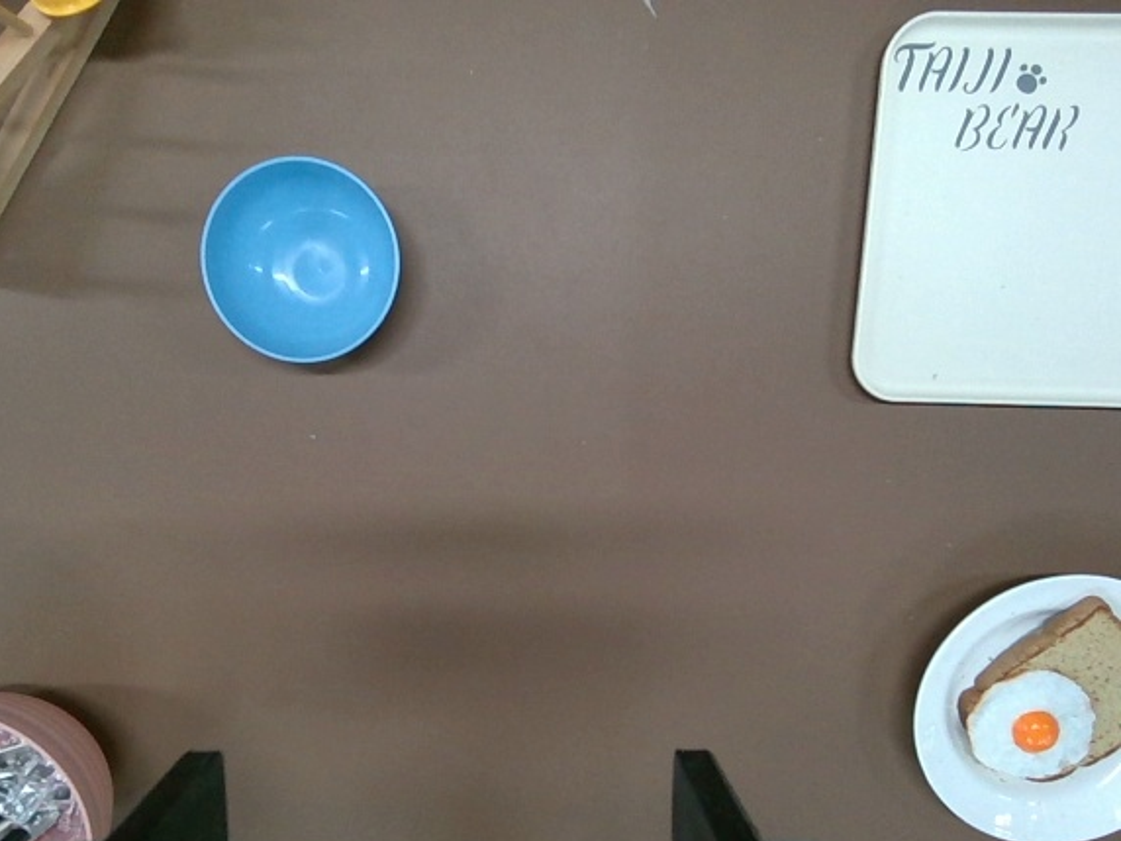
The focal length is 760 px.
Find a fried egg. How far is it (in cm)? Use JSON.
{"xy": [1031, 724], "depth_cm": 57.3}
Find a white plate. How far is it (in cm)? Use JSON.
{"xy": [1074, 808], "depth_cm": 58.8}
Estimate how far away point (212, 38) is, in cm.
53.5
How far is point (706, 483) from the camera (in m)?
0.580
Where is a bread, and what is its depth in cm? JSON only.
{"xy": [1074, 645], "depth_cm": 55.9}
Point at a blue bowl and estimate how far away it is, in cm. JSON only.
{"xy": [300, 244], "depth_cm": 54.4}
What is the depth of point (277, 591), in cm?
60.0
